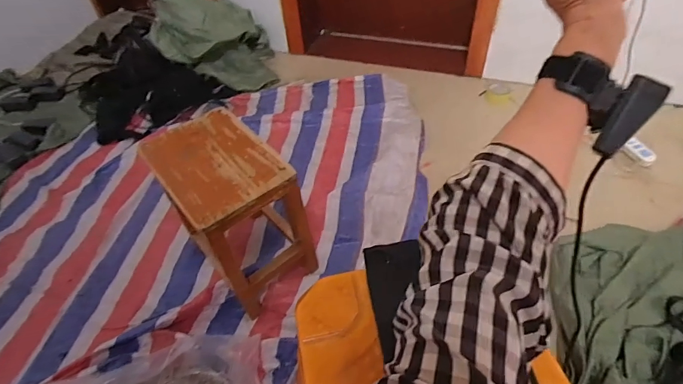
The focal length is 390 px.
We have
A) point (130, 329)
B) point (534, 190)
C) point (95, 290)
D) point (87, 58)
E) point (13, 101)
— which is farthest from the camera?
point (87, 58)

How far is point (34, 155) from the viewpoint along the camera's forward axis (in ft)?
6.737

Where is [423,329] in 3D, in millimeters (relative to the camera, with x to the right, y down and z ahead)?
(48, 80, 228)

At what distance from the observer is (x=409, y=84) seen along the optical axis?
1.779 meters

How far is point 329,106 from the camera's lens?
174.5cm

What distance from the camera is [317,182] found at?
1414 mm

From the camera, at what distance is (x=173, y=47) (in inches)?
71.87

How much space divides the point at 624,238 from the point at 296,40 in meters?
1.735

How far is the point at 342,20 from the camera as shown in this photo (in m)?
2.226

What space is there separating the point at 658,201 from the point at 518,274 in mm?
1371

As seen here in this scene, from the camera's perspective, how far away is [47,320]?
1327mm

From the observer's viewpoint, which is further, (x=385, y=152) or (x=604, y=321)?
(x=385, y=152)

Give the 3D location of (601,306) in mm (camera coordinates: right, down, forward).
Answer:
(649, 285, 977)

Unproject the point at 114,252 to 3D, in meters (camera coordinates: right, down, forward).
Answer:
(-0.868, 0.232, 1.500)

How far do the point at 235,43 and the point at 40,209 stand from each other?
3.895 ft

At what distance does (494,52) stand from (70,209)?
1.982 m

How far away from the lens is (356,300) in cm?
51.6

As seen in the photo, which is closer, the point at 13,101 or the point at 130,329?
the point at 130,329

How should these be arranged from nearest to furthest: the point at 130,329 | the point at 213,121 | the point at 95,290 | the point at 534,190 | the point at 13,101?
the point at 534,190
the point at 213,121
the point at 130,329
the point at 95,290
the point at 13,101

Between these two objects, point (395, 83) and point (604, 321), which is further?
point (395, 83)

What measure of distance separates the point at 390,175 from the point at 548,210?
1.105 meters

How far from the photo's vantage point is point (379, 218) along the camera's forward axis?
1269mm

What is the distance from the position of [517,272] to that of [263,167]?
66.1 cm
